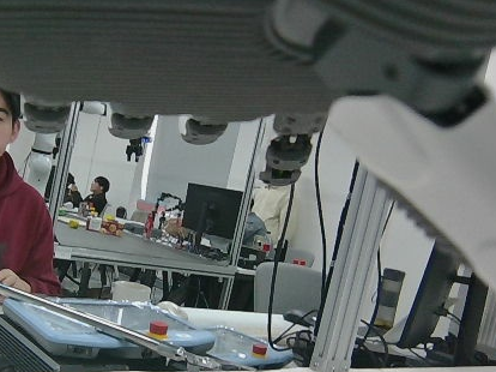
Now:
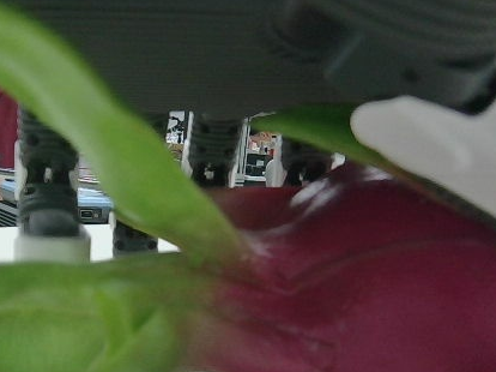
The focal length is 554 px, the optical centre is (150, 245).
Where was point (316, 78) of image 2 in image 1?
on the gripper
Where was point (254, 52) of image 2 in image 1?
on the gripper
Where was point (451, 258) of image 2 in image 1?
out of view
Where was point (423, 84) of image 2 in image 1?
on the gripper
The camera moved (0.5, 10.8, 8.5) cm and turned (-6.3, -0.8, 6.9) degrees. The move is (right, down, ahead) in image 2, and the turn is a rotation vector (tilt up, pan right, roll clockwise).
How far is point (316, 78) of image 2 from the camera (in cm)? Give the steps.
In image 1: it moves with the camera, so can't triangulate
Depth by eye ≈ 9.2 cm
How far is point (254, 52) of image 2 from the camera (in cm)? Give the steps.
In image 1: it moves with the camera, so can't triangulate
Depth by eye ≈ 8.8 cm
